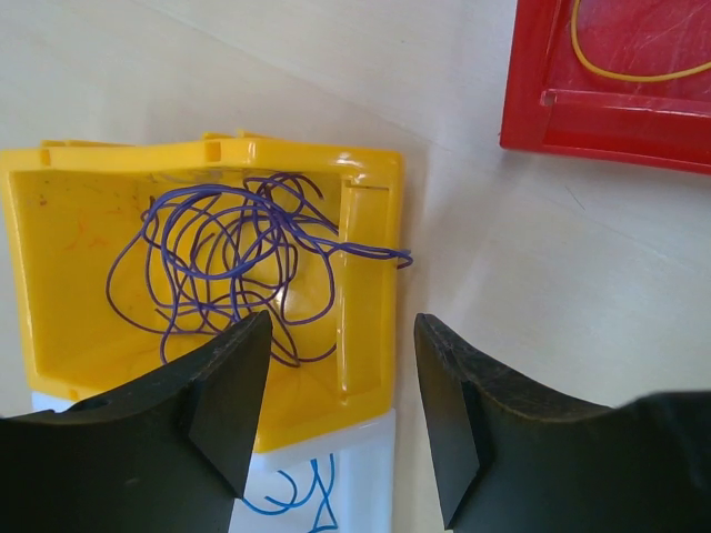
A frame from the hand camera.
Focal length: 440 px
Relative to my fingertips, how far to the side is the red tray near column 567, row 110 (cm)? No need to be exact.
7 cm right, more or less.
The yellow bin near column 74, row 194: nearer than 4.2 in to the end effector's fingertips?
no
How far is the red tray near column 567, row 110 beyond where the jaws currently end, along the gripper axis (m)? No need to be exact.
0.05 m or so.
